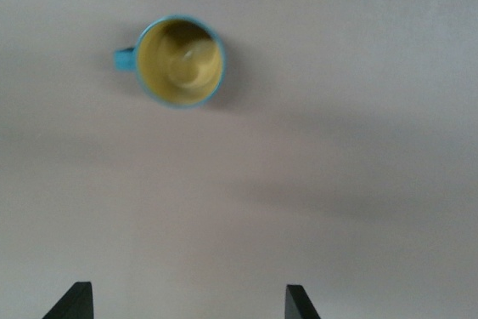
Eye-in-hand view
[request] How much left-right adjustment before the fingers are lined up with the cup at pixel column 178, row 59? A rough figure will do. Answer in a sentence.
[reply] To be in line with the cup at pixel column 178, row 59, the fingertips should slide 3 centimeters to the left.
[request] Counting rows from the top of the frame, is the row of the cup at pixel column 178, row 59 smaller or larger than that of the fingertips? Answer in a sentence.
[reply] The row number is smaller for the cup at pixel column 178, row 59.
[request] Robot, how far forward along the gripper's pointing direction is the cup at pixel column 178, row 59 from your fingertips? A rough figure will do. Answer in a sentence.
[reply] The cup at pixel column 178, row 59 lies ahead of the gripper tips, along the gripper axis, by 25 centimeters.
